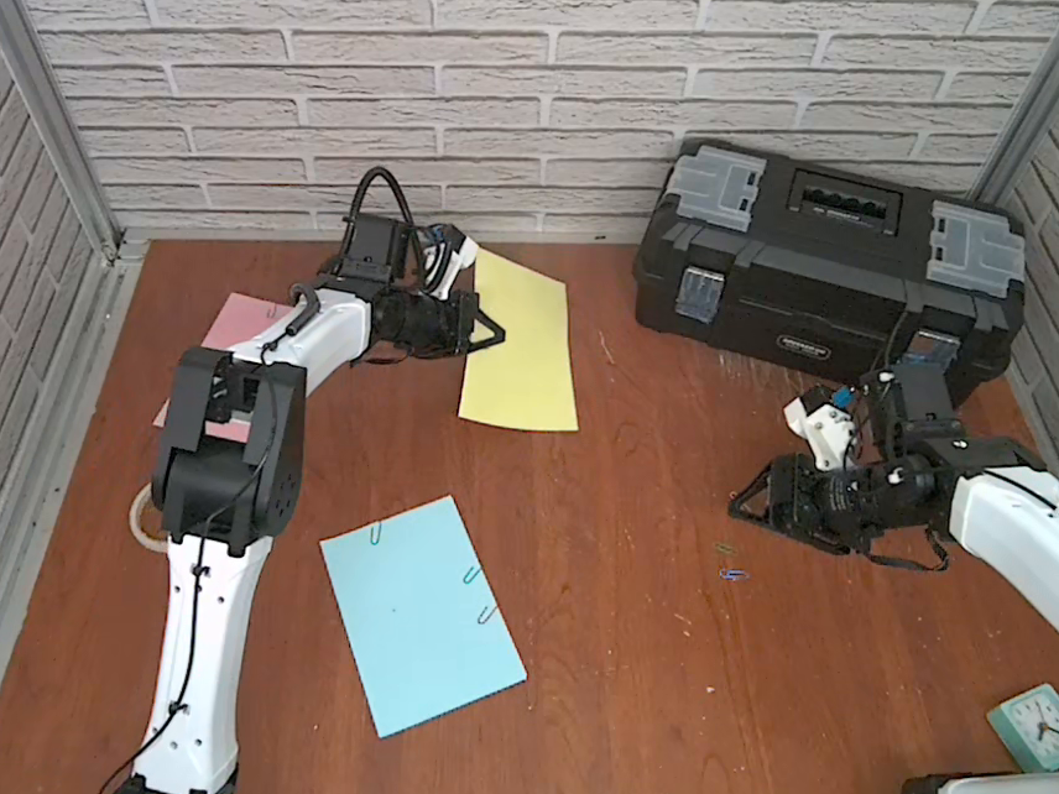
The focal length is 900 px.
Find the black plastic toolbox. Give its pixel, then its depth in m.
(715, 204), 1.025 m
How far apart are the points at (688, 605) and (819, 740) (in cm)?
16.5
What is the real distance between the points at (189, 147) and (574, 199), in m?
0.511
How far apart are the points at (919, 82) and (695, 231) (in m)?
0.363
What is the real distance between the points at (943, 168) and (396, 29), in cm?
73.7
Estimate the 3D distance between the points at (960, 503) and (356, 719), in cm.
55.7
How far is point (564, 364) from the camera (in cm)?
109.6
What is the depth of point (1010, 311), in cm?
93.7
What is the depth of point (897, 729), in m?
0.839
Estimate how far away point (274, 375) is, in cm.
64.3
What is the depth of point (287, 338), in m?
0.715
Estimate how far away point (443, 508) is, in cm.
97.4
